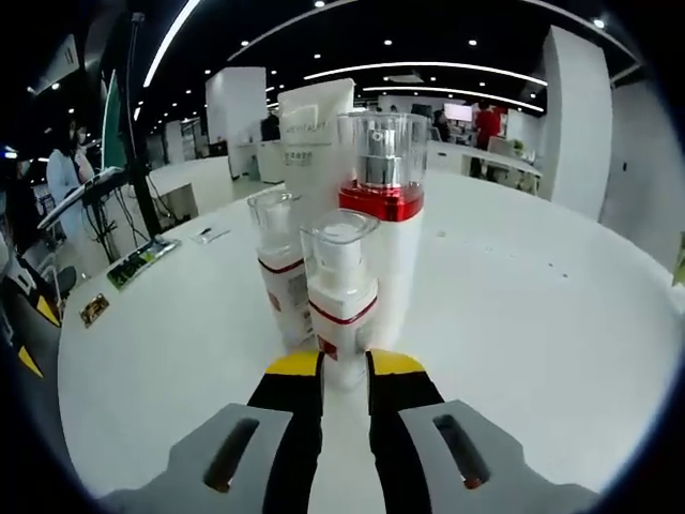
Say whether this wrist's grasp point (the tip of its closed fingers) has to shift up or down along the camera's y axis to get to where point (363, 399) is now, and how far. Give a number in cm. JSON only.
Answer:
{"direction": "down", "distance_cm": 4.6}

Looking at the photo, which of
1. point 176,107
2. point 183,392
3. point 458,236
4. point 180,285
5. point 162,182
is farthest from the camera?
point 176,107

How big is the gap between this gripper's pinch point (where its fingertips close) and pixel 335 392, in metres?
0.047

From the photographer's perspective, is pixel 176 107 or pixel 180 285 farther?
pixel 176 107

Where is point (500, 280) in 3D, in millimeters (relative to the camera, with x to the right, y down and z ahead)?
(194, 34, 232)

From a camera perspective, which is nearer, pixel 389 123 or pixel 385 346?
pixel 389 123

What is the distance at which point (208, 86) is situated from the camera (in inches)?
121.53

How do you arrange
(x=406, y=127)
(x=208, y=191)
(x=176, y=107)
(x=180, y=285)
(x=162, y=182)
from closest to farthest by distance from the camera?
(x=406, y=127), (x=180, y=285), (x=162, y=182), (x=208, y=191), (x=176, y=107)

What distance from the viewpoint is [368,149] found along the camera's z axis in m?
0.096

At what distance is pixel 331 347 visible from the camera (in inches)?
4.34

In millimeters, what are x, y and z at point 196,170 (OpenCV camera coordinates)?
(-1206, -666, 1471)

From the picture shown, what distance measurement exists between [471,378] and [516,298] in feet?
0.421

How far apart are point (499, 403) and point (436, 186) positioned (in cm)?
57.1

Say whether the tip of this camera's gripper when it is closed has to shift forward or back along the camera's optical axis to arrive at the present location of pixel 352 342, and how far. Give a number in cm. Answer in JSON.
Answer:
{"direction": "back", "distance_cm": 2.3}

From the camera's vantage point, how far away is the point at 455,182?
0.641m

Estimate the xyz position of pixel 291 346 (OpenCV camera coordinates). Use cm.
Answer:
(-4.2, 7.5, 16.6)

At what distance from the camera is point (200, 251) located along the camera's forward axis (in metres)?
0.309

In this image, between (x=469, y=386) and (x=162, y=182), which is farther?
(x=162, y=182)

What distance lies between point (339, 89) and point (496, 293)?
0.247 metres

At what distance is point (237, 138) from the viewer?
3538 mm

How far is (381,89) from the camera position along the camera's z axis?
4.364 m

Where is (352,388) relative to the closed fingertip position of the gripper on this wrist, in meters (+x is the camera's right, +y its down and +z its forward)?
(-0.006, 0.040, 0.011)

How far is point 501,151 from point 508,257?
3.559 metres

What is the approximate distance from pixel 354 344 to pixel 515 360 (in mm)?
155

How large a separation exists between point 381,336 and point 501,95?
6156 mm

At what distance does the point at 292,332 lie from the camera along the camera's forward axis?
6.16 inches

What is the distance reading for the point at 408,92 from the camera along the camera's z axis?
13.863 ft
